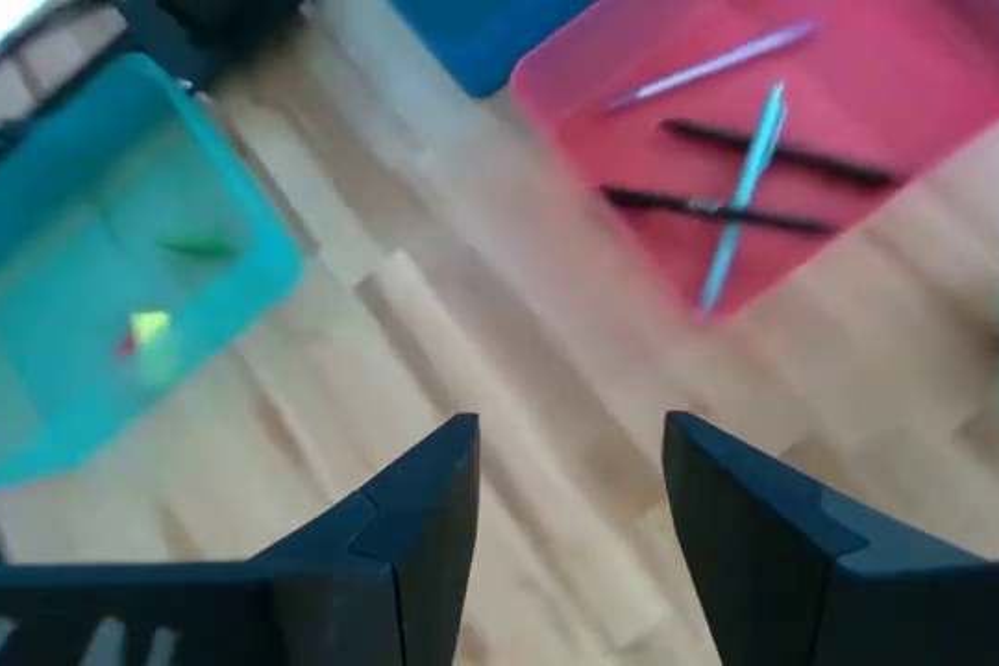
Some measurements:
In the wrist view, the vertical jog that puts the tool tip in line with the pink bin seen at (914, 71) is 8 cm up.
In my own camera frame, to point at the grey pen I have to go up.
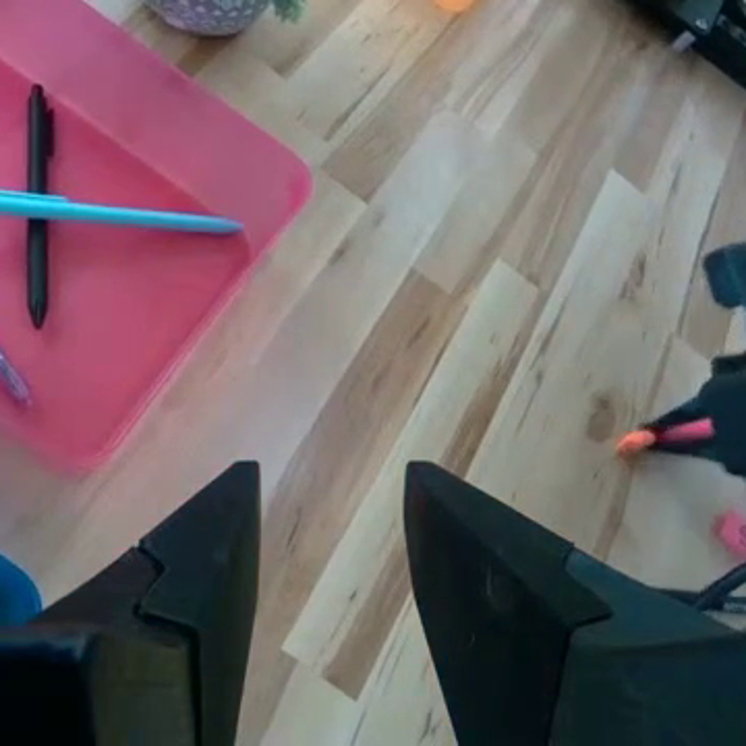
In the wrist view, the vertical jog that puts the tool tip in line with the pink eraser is 18 cm down.
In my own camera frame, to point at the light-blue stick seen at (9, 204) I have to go up.
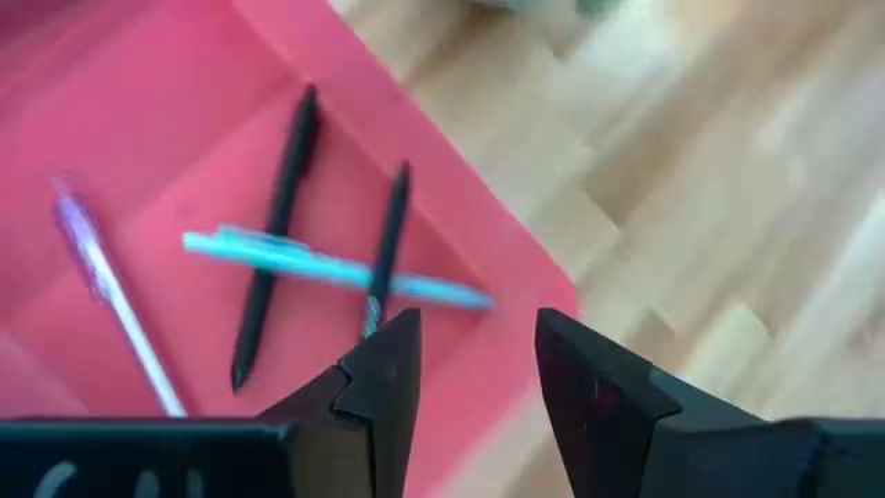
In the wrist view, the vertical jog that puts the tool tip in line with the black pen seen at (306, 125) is 4 cm up.
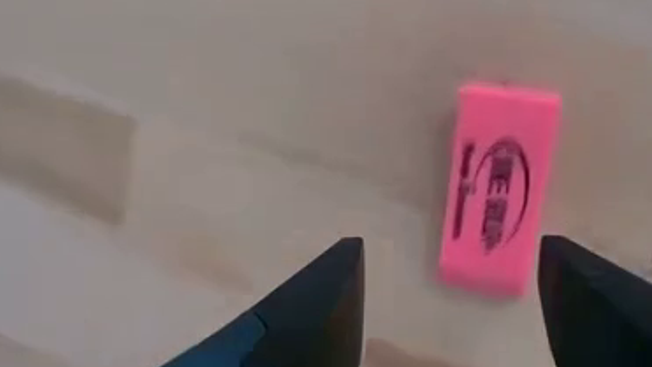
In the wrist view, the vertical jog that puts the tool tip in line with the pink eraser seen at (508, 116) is 2 cm up.
